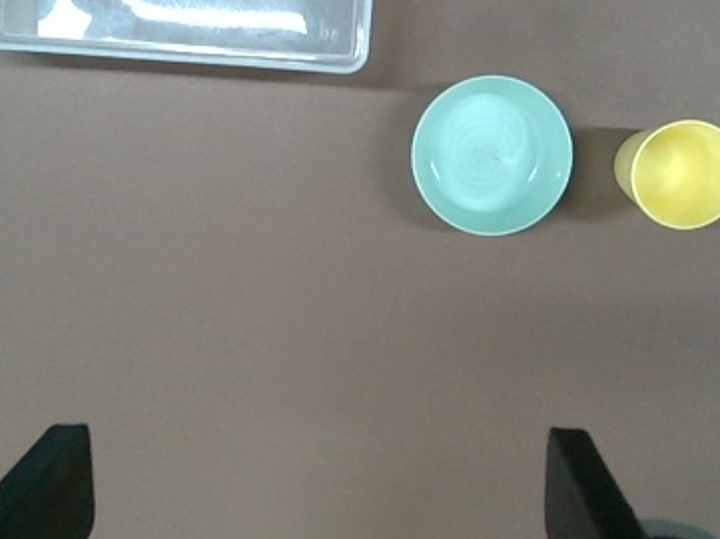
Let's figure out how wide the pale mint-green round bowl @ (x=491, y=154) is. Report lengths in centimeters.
Around 12.2 centimeters
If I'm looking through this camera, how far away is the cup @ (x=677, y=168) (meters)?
Around 0.601 meters
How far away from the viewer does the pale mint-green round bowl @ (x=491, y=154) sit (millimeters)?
Around 621 millimeters
